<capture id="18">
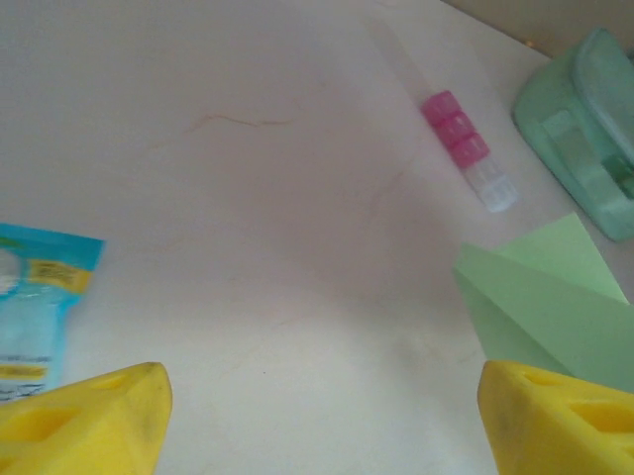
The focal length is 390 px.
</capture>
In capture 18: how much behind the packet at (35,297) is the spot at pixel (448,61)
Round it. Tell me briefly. About 31 centimeters.
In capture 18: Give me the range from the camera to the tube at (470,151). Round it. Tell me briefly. About 42 centimeters.
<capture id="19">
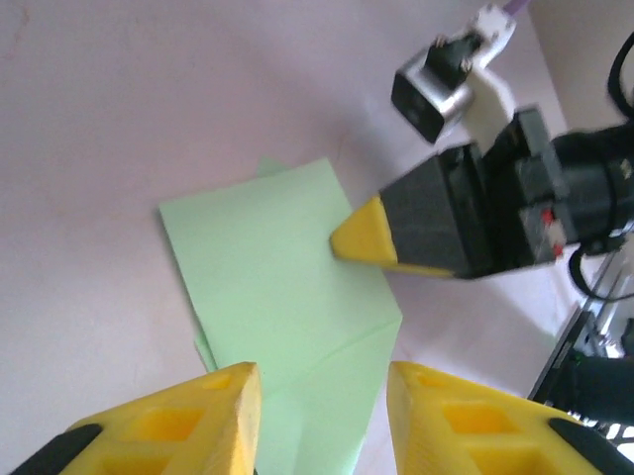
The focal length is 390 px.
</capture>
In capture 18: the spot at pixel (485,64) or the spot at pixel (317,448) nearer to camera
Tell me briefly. The spot at pixel (317,448), by the look of it.
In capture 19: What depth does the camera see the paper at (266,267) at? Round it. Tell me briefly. Roughly 20 centimeters.
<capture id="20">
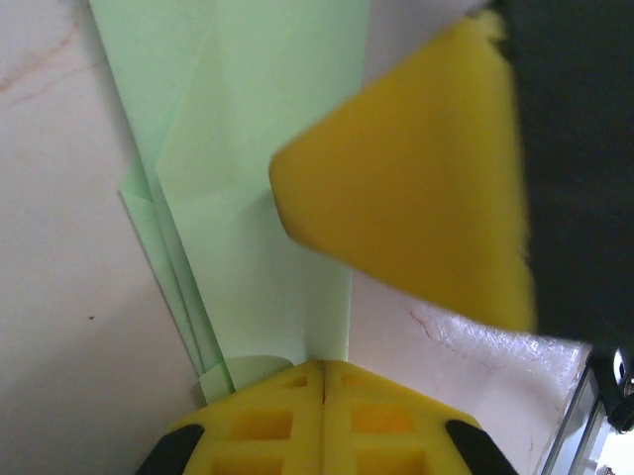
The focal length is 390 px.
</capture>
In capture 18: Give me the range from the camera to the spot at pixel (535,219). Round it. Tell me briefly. Estimated at 47 centimeters.
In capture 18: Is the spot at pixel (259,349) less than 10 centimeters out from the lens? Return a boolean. False
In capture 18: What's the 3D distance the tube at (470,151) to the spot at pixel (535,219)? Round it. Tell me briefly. Looks like 13 centimeters.
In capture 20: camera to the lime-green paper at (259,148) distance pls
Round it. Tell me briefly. Looks like 8 centimeters.
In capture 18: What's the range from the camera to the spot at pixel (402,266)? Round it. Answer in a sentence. It's about 34 centimeters away.
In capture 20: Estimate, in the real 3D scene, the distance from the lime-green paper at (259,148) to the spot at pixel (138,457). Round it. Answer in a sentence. I get 6 centimeters.
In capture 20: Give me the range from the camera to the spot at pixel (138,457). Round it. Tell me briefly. Close to 7 centimeters.
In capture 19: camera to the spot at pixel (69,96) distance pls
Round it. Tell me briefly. Approximately 16 centimeters.
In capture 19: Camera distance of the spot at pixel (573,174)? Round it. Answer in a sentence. The depth is 18 centimeters.
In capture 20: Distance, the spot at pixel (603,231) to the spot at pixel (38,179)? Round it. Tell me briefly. Somewhere around 8 centimeters.
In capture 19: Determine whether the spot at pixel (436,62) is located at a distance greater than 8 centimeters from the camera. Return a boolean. True
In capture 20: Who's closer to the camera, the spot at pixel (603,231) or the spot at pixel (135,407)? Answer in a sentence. The closer one is the spot at pixel (603,231).
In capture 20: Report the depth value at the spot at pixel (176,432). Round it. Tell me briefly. About 6 centimeters.
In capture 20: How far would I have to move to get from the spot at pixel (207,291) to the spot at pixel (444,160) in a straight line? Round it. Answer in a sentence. It's about 6 centimeters.
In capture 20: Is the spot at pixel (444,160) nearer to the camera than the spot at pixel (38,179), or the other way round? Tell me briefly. The spot at pixel (444,160), I think.
